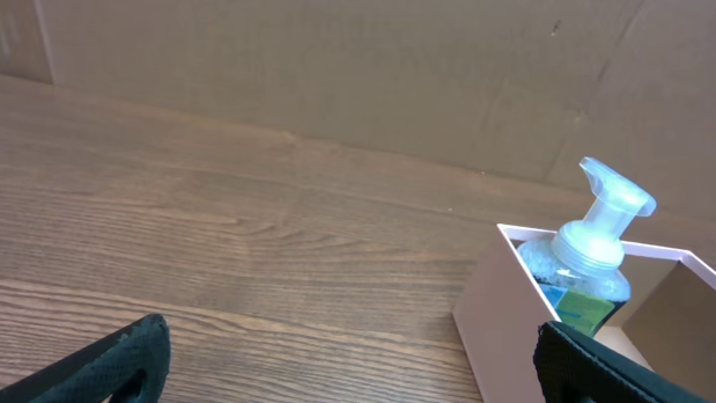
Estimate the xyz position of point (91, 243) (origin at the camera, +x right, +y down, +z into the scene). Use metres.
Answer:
(-0.231, 0.037, 0.321)

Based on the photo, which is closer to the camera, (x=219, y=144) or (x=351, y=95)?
(x=219, y=144)

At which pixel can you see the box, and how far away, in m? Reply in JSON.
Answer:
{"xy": [493, 316], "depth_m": 0.277}

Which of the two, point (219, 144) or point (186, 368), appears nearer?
point (186, 368)

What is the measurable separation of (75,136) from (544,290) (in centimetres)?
54.1

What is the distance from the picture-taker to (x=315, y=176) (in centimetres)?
50.6

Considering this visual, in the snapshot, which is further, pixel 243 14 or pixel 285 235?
pixel 243 14

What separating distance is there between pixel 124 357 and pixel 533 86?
619 millimetres

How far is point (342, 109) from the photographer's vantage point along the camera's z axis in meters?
0.58

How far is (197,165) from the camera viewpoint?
0.47 meters

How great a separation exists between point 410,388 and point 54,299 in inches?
10.52

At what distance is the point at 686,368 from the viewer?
1.016 feet

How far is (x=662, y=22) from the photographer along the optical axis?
0.52 m

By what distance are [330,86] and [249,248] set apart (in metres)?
0.31

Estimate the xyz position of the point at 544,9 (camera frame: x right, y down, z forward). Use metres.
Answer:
(0.255, -0.262, 0.511)

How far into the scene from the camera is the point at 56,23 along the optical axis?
514 millimetres

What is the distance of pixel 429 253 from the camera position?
41.6 centimetres

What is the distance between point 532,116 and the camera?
1.949ft
